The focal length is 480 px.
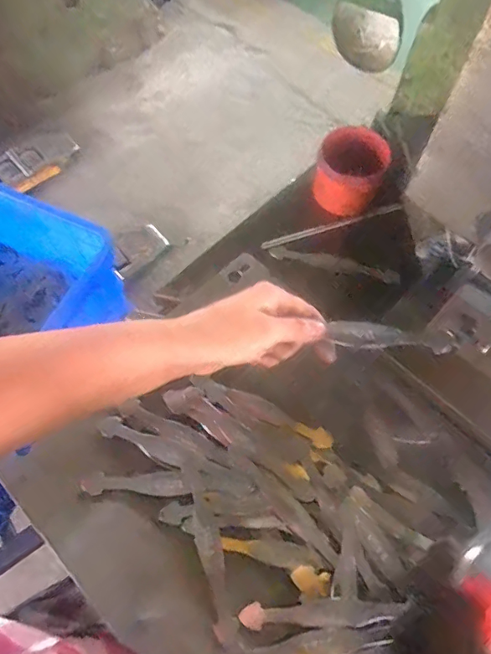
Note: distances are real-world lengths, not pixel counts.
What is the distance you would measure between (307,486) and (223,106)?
64.98 inches

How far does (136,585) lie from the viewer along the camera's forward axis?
38.6 centimetres

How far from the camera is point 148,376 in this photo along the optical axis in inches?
13.89

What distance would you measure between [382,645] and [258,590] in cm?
10.2

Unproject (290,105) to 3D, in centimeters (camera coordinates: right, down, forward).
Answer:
(16.6, -82.4, 173.8)

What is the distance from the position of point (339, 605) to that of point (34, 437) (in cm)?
27.2

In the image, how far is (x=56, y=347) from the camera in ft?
1.129

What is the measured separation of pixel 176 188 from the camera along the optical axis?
1.786 metres

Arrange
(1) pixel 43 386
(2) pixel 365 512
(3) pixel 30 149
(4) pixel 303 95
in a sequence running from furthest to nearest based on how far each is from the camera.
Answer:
(4) pixel 303 95 → (3) pixel 30 149 → (2) pixel 365 512 → (1) pixel 43 386

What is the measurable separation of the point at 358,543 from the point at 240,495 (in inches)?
4.14

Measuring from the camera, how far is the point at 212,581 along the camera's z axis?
39.1cm

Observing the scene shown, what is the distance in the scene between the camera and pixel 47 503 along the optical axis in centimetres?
40.4

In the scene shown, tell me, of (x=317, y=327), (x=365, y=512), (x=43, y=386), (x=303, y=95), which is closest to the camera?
(x=43, y=386)

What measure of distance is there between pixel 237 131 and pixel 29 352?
5.239 ft

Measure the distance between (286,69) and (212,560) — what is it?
176.1 cm

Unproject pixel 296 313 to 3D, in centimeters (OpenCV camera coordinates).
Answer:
(4.0, -1.1, 37.1)

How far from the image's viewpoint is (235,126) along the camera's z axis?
1753mm

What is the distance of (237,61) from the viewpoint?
1.764m

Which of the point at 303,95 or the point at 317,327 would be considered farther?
the point at 303,95

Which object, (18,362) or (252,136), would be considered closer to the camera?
(18,362)

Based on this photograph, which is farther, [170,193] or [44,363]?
[170,193]

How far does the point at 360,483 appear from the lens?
416 mm

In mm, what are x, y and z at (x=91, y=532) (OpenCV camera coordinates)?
(-126, 168, 397)
